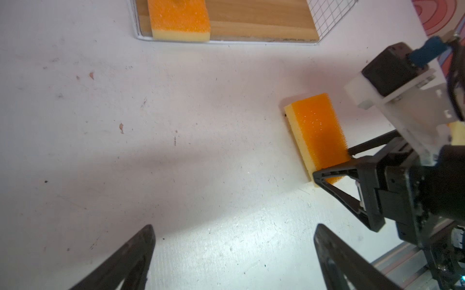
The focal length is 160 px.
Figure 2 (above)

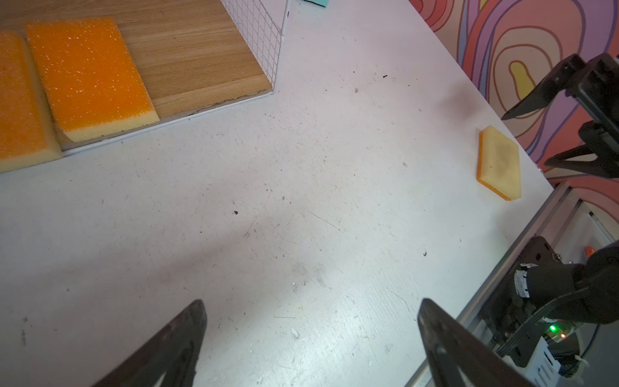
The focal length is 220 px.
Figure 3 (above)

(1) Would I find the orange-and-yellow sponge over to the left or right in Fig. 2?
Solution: right
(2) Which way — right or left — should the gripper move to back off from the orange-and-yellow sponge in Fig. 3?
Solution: right
